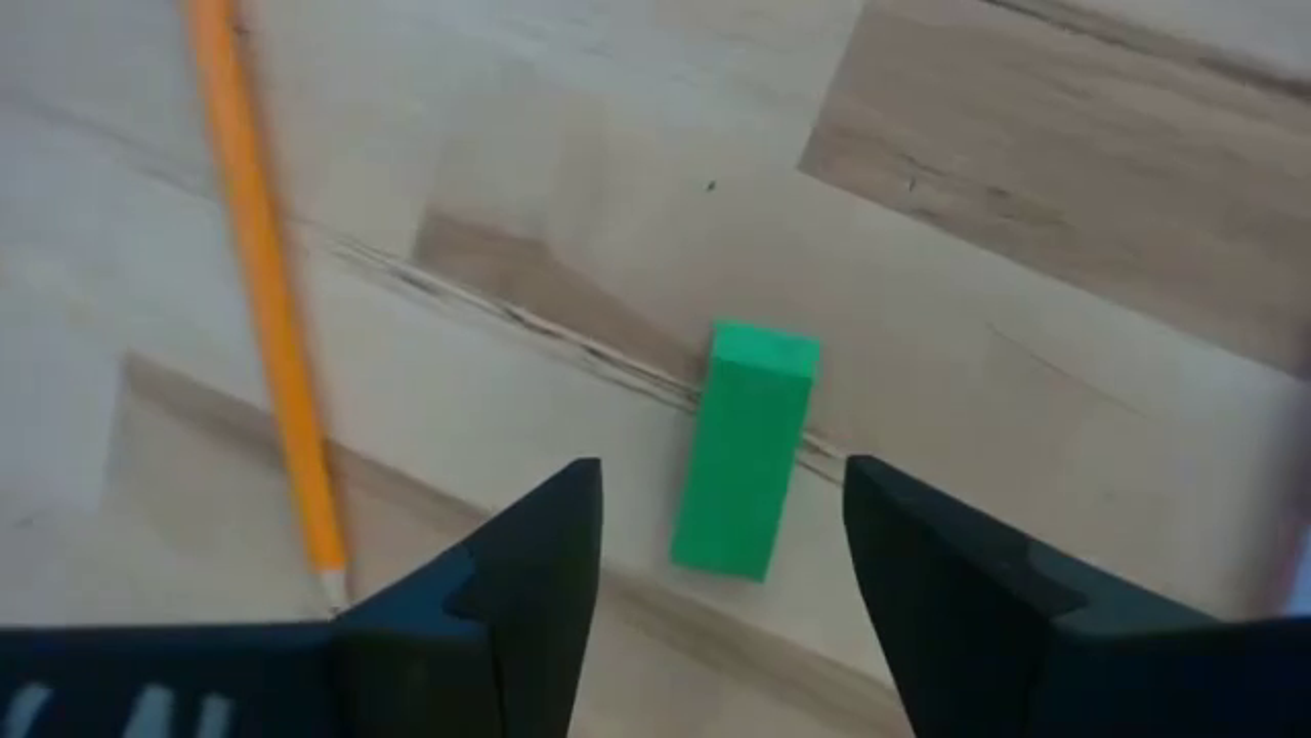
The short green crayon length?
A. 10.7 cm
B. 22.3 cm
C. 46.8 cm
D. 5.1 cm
D.
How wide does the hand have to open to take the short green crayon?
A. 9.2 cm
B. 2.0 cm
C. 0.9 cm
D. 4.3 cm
B.
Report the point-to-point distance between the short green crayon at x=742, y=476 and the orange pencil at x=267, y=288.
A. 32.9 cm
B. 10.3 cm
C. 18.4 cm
B.
